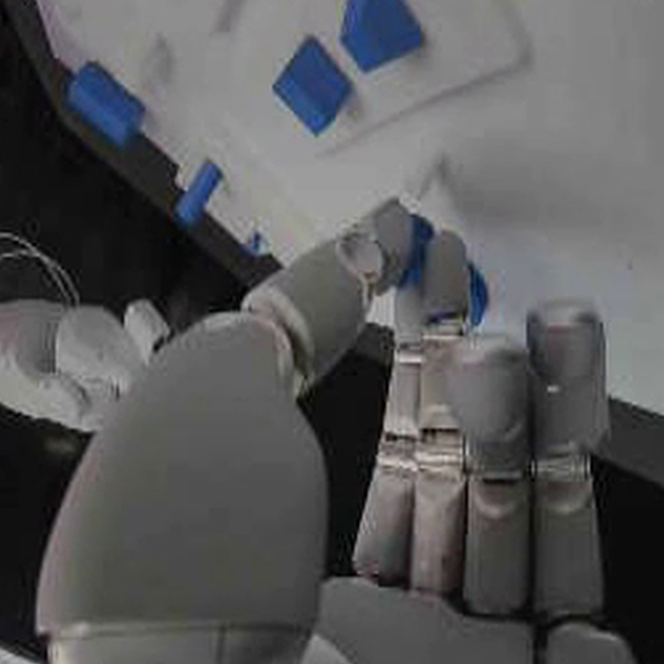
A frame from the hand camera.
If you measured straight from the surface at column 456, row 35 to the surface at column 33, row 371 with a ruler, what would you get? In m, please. 0.434 meters.
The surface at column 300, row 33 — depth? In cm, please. 11.1 centimeters.
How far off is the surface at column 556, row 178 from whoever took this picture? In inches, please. 4.0 inches.
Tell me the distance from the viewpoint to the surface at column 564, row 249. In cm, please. 12.2 centimeters.
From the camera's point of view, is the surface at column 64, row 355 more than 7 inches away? Yes.
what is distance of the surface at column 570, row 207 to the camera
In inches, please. 4.2 inches.
